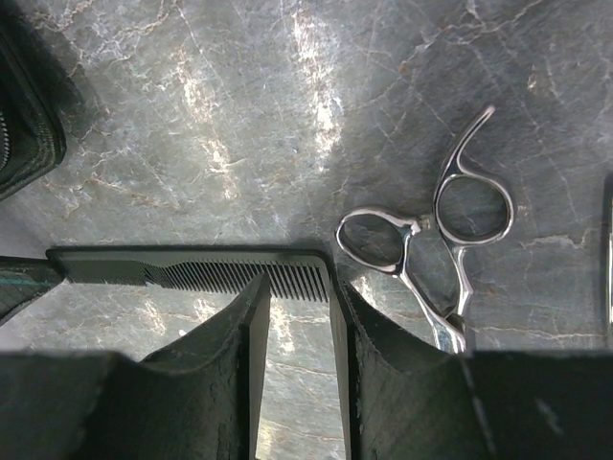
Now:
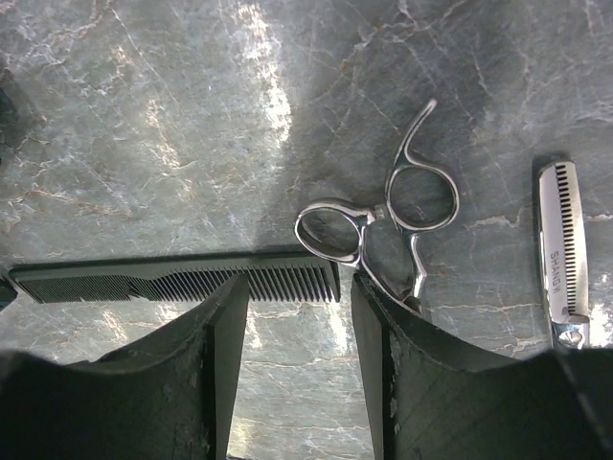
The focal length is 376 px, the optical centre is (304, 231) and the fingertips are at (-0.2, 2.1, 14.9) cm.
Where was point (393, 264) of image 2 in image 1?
[438, 278]
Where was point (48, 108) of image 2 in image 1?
[112, 102]
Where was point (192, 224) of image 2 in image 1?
[236, 221]
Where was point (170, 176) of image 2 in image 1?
[219, 173]
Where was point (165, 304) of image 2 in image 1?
[203, 298]
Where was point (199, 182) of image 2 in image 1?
[247, 180]
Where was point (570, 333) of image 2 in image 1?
out of view
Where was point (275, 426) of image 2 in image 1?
[301, 433]
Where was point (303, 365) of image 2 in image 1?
[334, 374]
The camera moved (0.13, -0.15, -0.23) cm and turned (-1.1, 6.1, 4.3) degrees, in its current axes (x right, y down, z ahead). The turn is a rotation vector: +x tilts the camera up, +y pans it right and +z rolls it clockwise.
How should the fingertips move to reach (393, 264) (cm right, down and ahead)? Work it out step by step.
Same point in image 1: (438, 278)
Lens distortion: small
With the camera's turn undone = (438, 278) rotated by (1.1, -6.1, -4.3) degrees = (397, 261)
Shift in x = 397 − 393 = 4 px, too small to triangulate
Depth by eye ≈ 14.1 cm
Right of the camera = (x − centre x) × depth ÷ focal length = (393 − 304) × 14.1 ÷ 376 = 3.3 cm
Down from the camera = (y − centre y) × depth ÷ focal length = (264 − 231) × 14.1 ÷ 376 = 1.2 cm
From the fingertips = (right, down, depth) − fingertips = (3.3, 1.2, 14.1) − (-0.2, 2.1, 14.9) = (3.5, -0.9, -0.8) cm
If I closed now, would that point be between the fingertips? maybe
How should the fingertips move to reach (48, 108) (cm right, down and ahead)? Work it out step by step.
Same point in image 1: (112, 102)
Lens distortion: small
With the camera's turn undone = (112, 102) rotated by (1.1, -6.1, -4.3) degrees = (47, 103)
Shift in y = 103 − 108 = -5 px, too small to triangulate
Depth by eye ≈ 13.5 cm
Right of the camera = (x − centre x) × depth ÷ focal length = (48 − 304) × 13.5 ÷ 376 = -9.2 cm
Down from the camera = (y − centre y) × depth ÷ focal length = (108 − 231) × 13.5 ÷ 376 = -4.4 cm
From the fingertips = (right, down, depth) − fingertips = (-9.2, -4.4, 13.5) − (-0.2, 2.1, 14.9) = (-9.0, -6.5, -1.4) cm
If I closed now, would that point be between the fingertips? no
